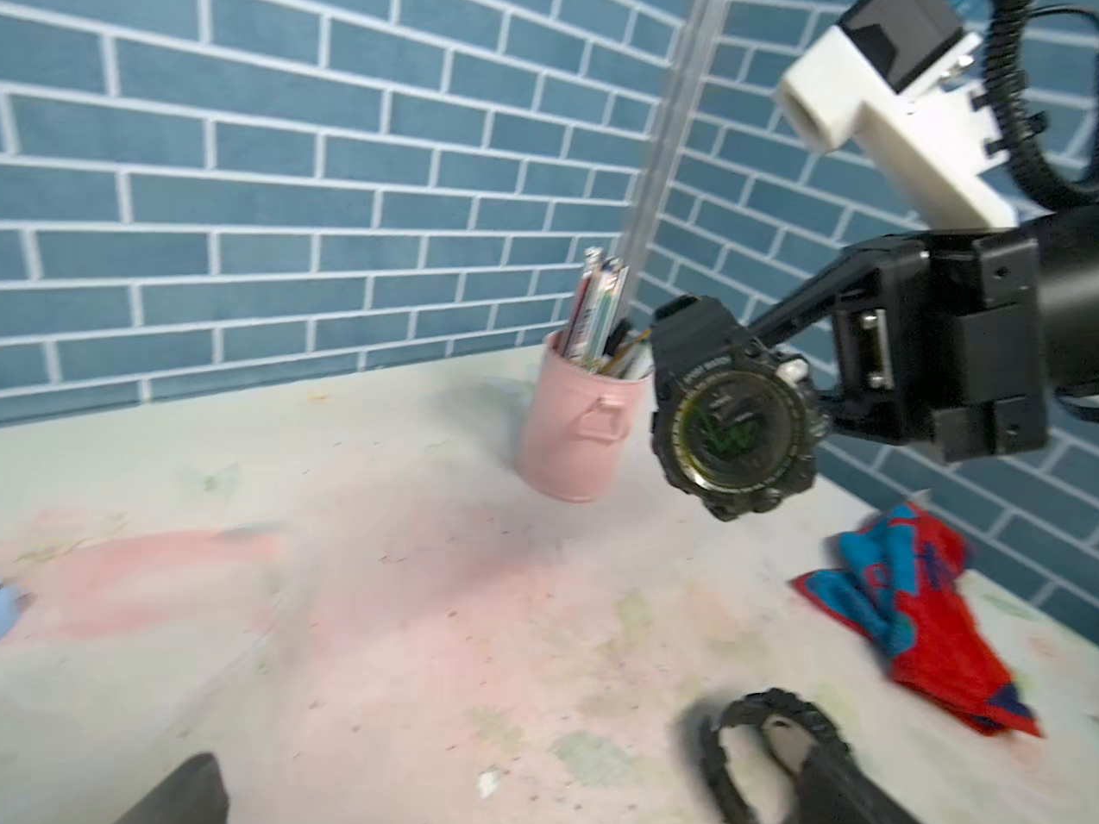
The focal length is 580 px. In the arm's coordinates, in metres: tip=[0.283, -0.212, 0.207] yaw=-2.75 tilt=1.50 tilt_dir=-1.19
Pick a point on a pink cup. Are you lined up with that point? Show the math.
Pink cup: pixel (573, 430)
Where the gripper would land if lowered vertically: below the picture
Gap right in the picture ≈ 0.083 m
Gap up in the picture ≈ 0.348 m
Picture right, in the arm's axes = (cos(yaw), sin(yaw)) = (cos(-2.75), sin(-2.75)) = (-0.924, -0.382)
Picture up, in the arm's axes = (-sin(yaw), cos(yaw)) = (0.382, -0.924)
Move = gap right × picture right + gap up × picture up = 0.083 × (-0.924, -0.382) + 0.348 × (0.382, -0.924) = (0.056, -0.353) m
Target = tip + move = (0.283, -0.212) + (0.056, -0.353) = (0.339, -0.565) m
Distance to move = √(0.056² + (-0.353)²) = 0.357 m
Lined up (within 0.02 m)? 0.357 ≥ 0.02, so no
